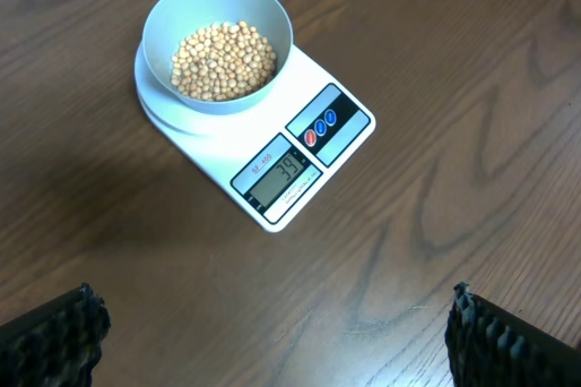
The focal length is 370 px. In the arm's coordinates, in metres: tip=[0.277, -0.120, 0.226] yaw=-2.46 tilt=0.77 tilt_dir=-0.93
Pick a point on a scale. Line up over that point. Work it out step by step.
Scale: at (270, 151)
Spot straight below the gripper: (267, 305)
Error right in the image ~ 0.000 m
Error up in the image ~ 0.134 m
Image right, in the arm's axes = (cos(yaw), sin(yaw)) = (cos(-2.46), sin(-2.46)) = (-0.777, -0.630)
Image up, in the arm's axes = (-sin(yaw), cos(yaw)) = (0.630, -0.777)
Move = error right * image right + error up * image up = 0.000 * (-0.777, -0.630) + 0.134 * (0.630, -0.777) = (0.084, -0.104) m
Goal = tip + move = (0.277, -0.120) + (0.084, -0.104) = (0.361, -0.224) m
Length of the move = sqrt(0.084**2 + (-0.104)**2) = 0.134 m
Lined up before the move (within 0.02 m)? 0.134 >= 0.02, so no
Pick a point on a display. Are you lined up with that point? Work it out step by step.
Display: at (288, 168)
Spot straight below the gripper: (267, 305)
Error right in the image ~ 0.017 m
Error up in the image ~ 0.119 m
Image right, in the arm's axes = (cos(yaw), sin(yaw)) = (cos(-2.46), sin(-2.46)) = (-0.777, -0.630)
Image up, in the arm's axes = (-sin(yaw), cos(yaw)) = (0.630, -0.777)
Move = error right * image right + error up * image up = 0.017 * (-0.777, -0.630) + 0.119 * (0.630, -0.777) = (0.062, -0.103) m
Goal = tip + move = (0.277, -0.120) + (0.062, -0.103) = (0.339, -0.223) m
Length of the move = sqrt(0.062**2 + (-0.103)**2) = 0.120 m
Lined up (within 0.02 m)? 0.120 >= 0.02, so no
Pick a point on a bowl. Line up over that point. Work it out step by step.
Bowl: at (207, 1)
Spot straight below the gripper: (267, 305)
Error right in the image ~ -0.058 m
Error up in the image ~ 0.253 m
Image right, in the arm's axes = (cos(yaw), sin(yaw)) = (cos(-2.46), sin(-2.46)) = (-0.777, -0.630)
Image up, in the arm's axes = (-sin(yaw), cos(yaw)) = (0.630, -0.777)
Move = error right * image right + error up * image up = -0.058 * (-0.777, -0.630) + 0.253 * (0.630, -0.777) = (0.204, -0.160) m
Goal = tip + move = (0.277, -0.120) + (0.204, -0.160) = (0.481, -0.280) m
Length of the move = sqrt(0.204**2 + (-0.160)**2) = 0.259 m
Lined up before the move (within 0.02 m)? 0.259 >= 0.02, so no
